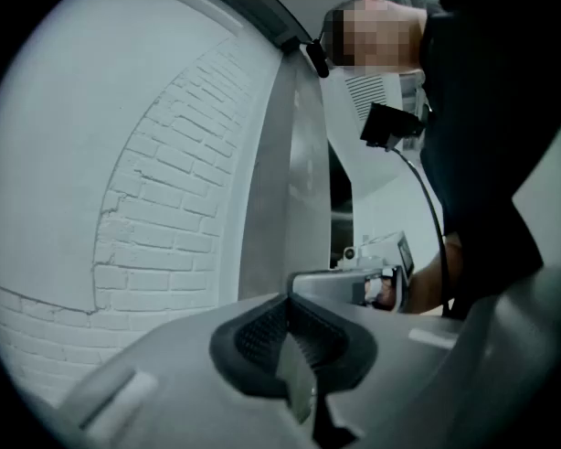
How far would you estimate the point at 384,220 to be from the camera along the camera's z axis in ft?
8.143

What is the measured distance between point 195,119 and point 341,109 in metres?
1.660

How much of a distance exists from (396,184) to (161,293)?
12.090ft

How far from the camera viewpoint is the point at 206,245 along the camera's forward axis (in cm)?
43.3

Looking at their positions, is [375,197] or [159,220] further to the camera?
[375,197]

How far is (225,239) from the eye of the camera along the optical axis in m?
0.482

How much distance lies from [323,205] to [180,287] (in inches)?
26.68

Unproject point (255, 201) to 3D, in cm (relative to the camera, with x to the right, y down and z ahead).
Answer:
(-9.6, -8.8, 51.7)

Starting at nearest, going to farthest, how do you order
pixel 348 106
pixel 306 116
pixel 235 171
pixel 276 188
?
pixel 276 188 < pixel 235 171 < pixel 306 116 < pixel 348 106

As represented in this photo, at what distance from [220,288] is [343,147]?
228.9cm

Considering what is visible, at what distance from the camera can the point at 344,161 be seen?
210.4cm

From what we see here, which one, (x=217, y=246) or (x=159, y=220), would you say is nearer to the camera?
(x=159, y=220)

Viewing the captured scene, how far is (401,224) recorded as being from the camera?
2201 millimetres

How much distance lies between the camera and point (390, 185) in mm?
2484

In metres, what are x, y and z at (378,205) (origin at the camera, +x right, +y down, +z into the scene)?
(2.130, -0.422, 2.620)

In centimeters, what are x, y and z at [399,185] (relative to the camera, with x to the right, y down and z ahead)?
(253.8, -84.6, 235.1)

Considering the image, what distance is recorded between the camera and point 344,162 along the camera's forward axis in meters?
2.122

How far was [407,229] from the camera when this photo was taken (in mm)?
2093

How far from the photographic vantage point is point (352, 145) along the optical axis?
5.867 feet

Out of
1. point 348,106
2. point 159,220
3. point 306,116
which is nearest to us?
point 159,220

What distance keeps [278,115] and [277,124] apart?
7.6cm

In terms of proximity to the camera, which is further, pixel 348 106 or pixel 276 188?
pixel 348 106

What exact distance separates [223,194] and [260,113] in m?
0.532
